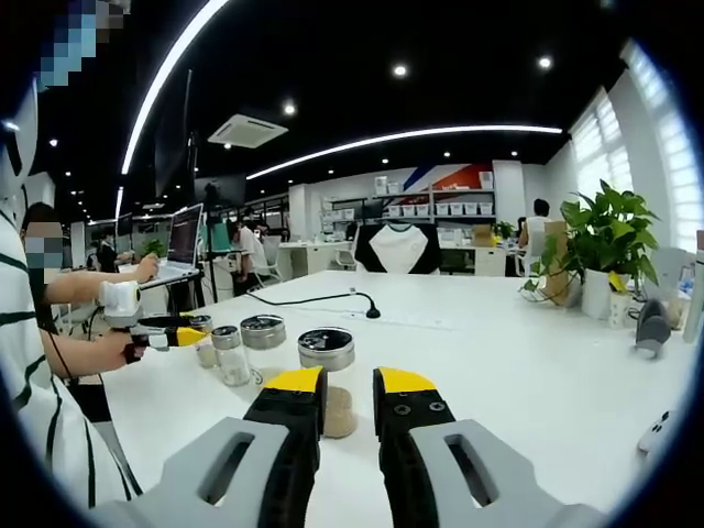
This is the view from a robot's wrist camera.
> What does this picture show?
A gripper with yellow-tipped jaws reaches over a white table holding metal tins, a glass jar and a potted plant, in a busy open-plan office with a black ceiling.
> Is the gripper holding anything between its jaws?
The jaws are open and don't appear to be gripping anything, though a round tan object sits on the table just beyond them.
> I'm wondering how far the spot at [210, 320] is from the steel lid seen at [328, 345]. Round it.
About 10 inches apart.
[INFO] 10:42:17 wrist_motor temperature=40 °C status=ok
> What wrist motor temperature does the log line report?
The log line reports 40 °C.
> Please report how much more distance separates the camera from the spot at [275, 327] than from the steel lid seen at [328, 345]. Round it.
Just about 2 inches.
